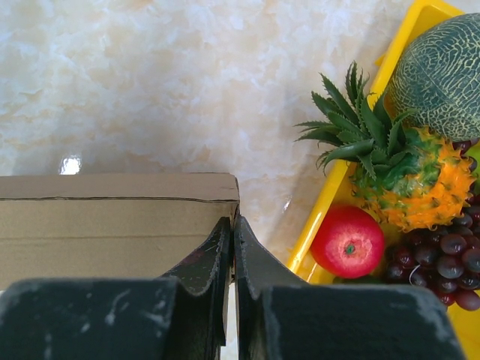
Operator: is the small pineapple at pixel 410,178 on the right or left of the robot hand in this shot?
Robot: right
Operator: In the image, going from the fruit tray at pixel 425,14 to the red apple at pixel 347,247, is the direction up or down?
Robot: down
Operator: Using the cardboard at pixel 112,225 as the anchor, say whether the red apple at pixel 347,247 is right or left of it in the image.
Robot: right
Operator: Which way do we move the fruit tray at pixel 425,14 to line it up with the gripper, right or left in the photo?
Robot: left
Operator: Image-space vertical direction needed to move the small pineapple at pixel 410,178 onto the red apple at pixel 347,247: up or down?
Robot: down
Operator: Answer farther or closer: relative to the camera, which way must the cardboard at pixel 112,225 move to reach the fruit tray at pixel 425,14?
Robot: farther
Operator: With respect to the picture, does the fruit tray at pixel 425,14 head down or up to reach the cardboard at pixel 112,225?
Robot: down
